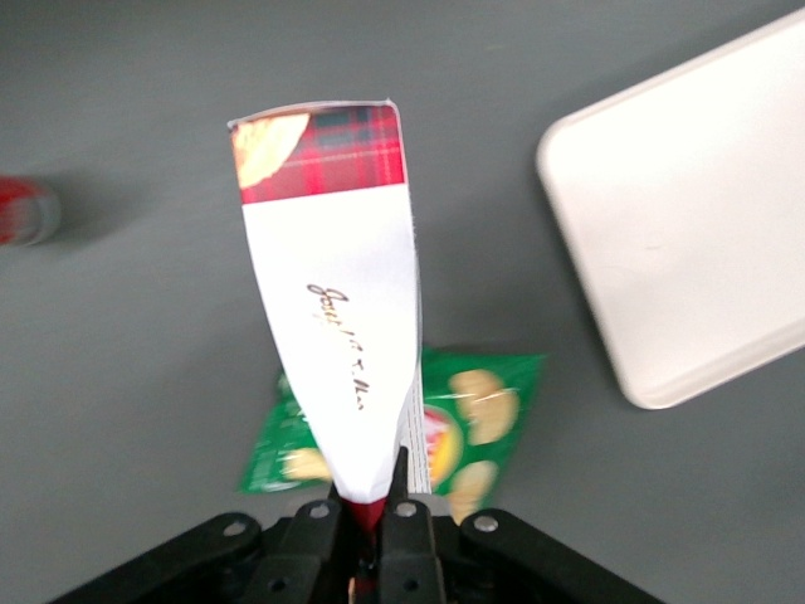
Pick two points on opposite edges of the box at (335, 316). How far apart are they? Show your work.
Actual size ≈ 4.0 cm
Edge pixels: (271, 328), (421, 302)
Size in pixels = √((421 - 271)² + (328 - 302)²) = 152 px
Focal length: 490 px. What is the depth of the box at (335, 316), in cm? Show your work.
Depth = focal length · actual size / size in pixels = 490 · 4.0 / 152 = 12.9 cm
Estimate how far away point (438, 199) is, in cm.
39.4
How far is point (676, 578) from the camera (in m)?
0.468
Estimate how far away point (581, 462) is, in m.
0.441
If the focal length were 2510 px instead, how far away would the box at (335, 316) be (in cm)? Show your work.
Depth = focal length · actual size / size in pixels = 2510 · 4.0 / 152 = 66.1 cm
